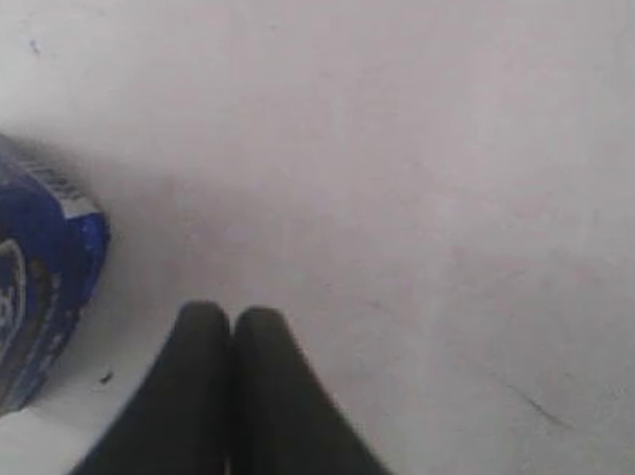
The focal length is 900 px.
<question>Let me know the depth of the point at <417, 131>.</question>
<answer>That's 15.8 centimetres.</answer>
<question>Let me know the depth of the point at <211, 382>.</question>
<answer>That's 9.6 centimetres.</answer>
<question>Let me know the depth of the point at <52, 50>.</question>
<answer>That's 17.1 centimetres.</answer>
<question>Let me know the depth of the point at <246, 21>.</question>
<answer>That's 16.2 centimetres.</answer>
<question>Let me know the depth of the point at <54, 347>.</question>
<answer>That's 16.4 centimetres.</answer>
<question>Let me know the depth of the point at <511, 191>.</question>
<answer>That's 15.6 centimetres.</answer>
